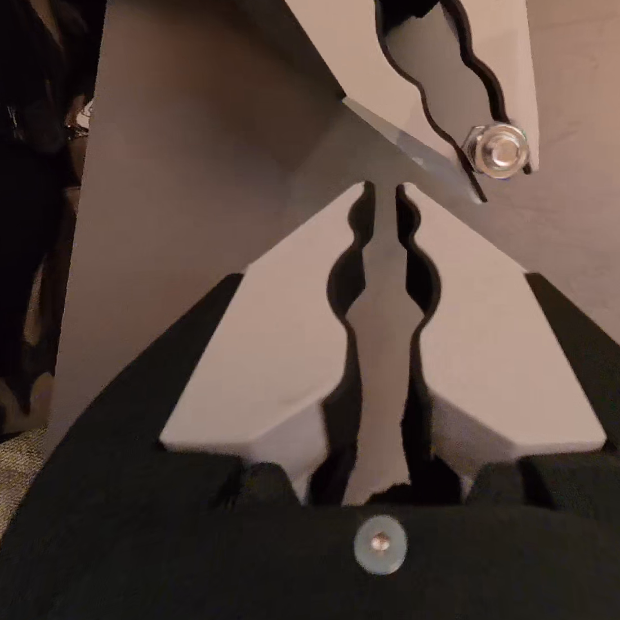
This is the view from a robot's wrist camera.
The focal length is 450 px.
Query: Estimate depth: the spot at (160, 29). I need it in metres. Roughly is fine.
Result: That's 0.26 m.
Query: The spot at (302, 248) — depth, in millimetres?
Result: That's 102 mm.
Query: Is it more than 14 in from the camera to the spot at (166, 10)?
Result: No
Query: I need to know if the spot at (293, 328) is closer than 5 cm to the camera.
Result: No
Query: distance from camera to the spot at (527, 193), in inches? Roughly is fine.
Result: Maybe 8 in.
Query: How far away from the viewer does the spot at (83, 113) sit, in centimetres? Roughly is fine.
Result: I'd estimate 32 cm.
